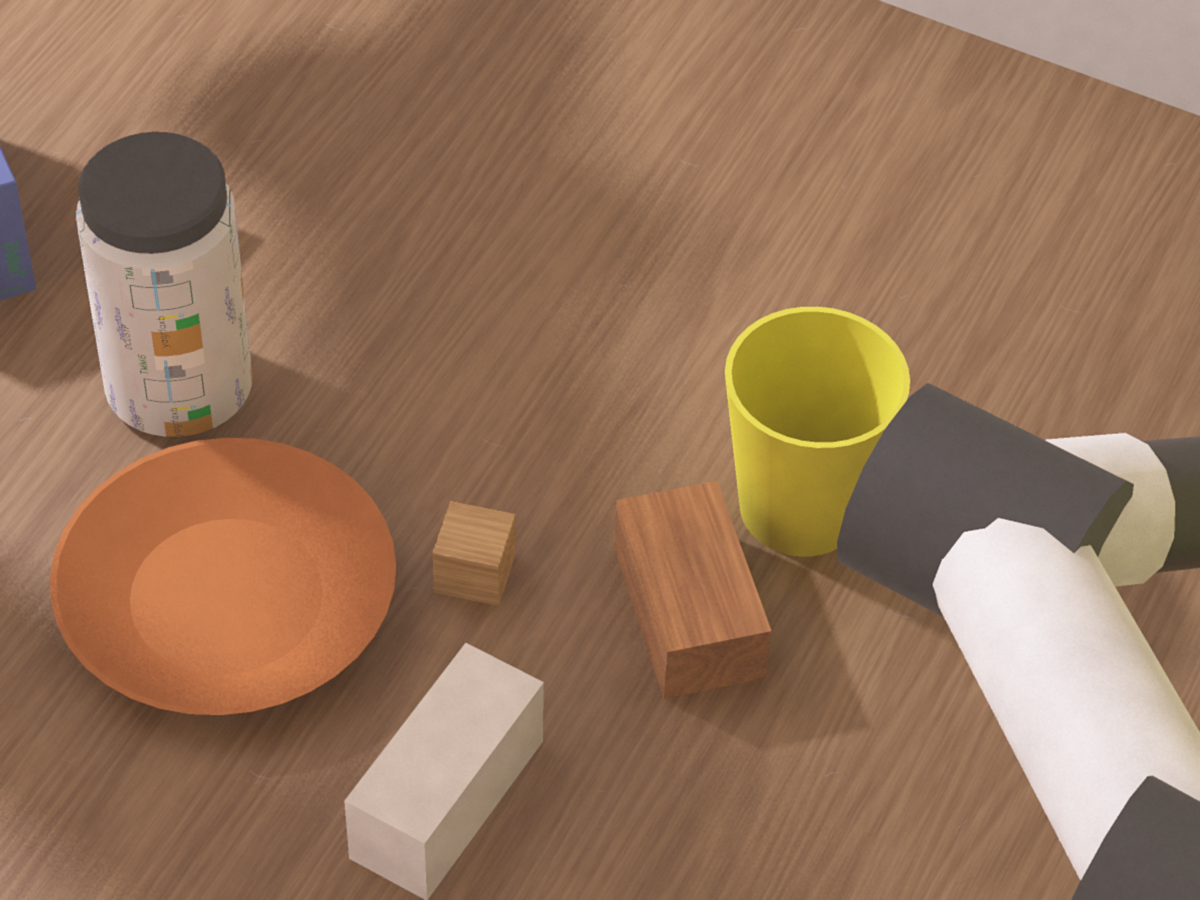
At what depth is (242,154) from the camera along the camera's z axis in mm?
1584

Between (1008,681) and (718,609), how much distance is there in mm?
304

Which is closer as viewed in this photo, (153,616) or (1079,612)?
(1079,612)

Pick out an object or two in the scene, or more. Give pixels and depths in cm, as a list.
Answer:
- jar (165, 283): 136.8 cm
- plate (222, 576): 140.4 cm

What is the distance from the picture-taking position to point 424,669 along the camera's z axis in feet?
4.521

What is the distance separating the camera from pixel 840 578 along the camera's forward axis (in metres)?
1.417

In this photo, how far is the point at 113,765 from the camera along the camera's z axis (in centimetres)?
134.1

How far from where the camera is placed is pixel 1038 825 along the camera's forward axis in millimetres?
1333

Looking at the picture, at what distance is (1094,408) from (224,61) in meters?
0.513

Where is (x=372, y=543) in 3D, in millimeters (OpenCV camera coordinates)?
(-107, 44, 1399)

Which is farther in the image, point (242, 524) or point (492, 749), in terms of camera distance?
point (242, 524)

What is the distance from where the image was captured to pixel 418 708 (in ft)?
4.288

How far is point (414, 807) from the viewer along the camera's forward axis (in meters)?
1.275

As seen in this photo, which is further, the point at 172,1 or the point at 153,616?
the point at 172,1

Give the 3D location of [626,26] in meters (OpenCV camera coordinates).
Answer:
(0.015, -0.236, 1.653)

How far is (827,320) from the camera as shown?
1.394 metres

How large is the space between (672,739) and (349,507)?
194 millimetres

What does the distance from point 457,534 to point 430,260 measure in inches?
8.10
